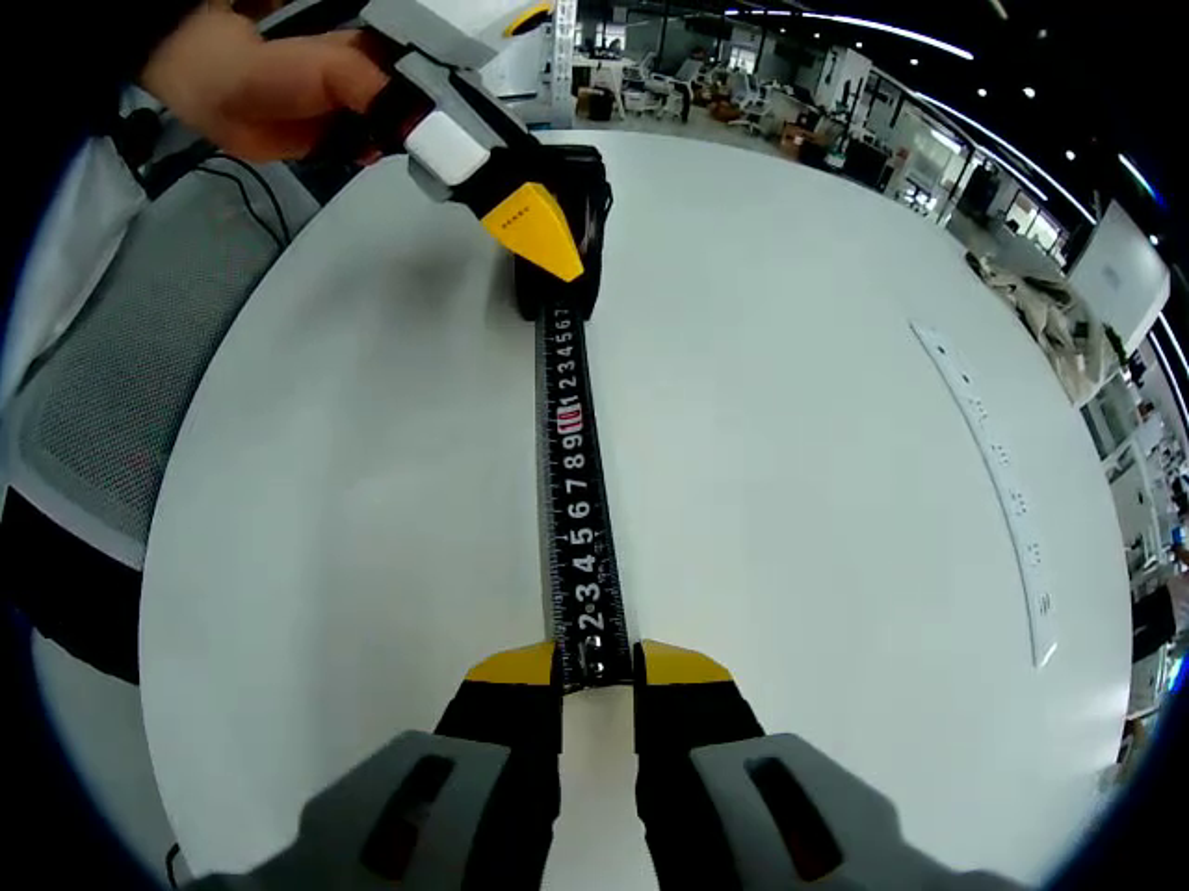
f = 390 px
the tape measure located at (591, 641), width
2.2cm

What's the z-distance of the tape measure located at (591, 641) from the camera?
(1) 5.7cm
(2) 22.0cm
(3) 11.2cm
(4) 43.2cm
(3) 11.2cm

